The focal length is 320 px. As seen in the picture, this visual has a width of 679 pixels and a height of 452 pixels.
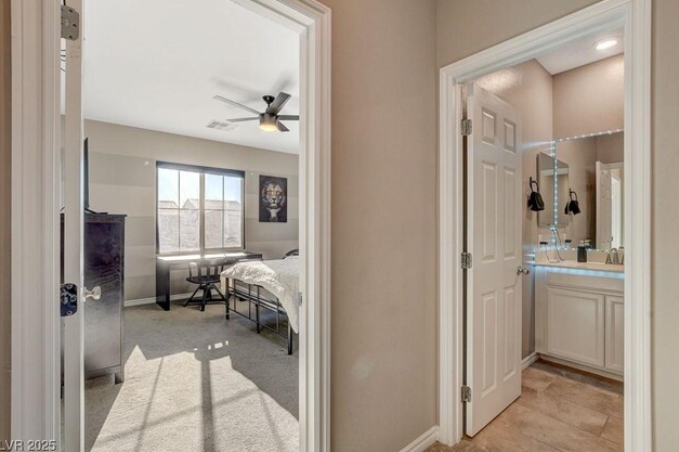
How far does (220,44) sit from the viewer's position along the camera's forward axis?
2.74 m

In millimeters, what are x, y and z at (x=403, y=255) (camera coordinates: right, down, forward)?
(352, 161, 1777)

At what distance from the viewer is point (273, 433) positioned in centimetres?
206

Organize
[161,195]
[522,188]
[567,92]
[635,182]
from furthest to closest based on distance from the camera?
[161,195] → [567,92] → [522,188] → [635,182]

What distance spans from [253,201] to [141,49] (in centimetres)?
376

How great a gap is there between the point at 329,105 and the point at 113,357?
8.64 ft

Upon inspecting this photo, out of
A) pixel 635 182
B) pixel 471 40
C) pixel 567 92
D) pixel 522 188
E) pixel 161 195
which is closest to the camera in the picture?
pixel 635 182

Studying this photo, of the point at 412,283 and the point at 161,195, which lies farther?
the point at 161,195

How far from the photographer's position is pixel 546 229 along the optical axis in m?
3.19

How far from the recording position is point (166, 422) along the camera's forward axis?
2138mm

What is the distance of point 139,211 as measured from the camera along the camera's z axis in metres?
5.10

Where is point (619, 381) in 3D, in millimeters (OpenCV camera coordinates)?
(2314, 1278, 2651)

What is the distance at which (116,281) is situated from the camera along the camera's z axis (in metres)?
2.44

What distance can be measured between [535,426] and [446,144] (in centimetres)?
189

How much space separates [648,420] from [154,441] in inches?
97.7

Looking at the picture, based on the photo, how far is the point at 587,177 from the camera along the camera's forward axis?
3051 millimetres

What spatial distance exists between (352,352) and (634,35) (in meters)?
1.76

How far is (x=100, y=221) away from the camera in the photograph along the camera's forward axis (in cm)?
229

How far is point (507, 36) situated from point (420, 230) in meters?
1.10

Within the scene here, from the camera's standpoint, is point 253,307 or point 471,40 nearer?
point 471,40

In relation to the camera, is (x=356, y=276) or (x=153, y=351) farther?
(x=153, y=351)

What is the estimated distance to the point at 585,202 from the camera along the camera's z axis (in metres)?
3.07

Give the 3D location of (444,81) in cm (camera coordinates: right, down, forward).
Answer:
(62, -85, 192)
